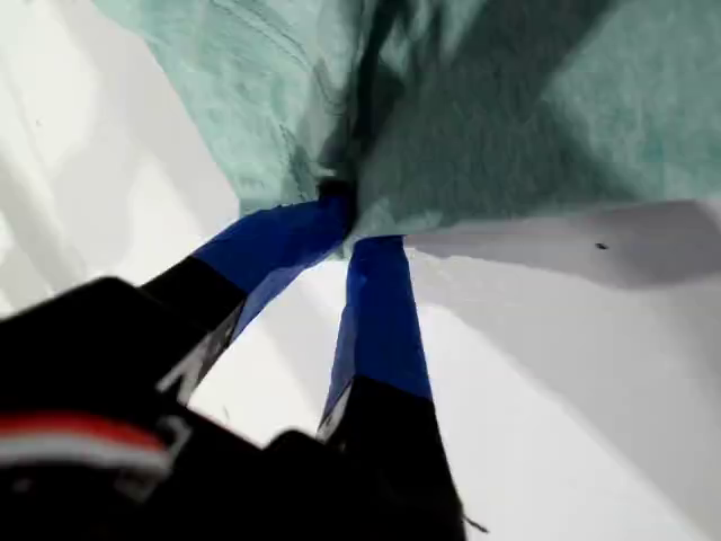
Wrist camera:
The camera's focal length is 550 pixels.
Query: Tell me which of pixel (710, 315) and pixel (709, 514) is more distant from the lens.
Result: pixel (709, 514)
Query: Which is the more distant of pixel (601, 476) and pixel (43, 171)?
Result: pixel (43, 171)
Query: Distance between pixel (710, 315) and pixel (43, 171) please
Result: 29.3 cm
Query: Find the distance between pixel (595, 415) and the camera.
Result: 14.1 cm
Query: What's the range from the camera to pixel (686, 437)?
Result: 12.7 cm
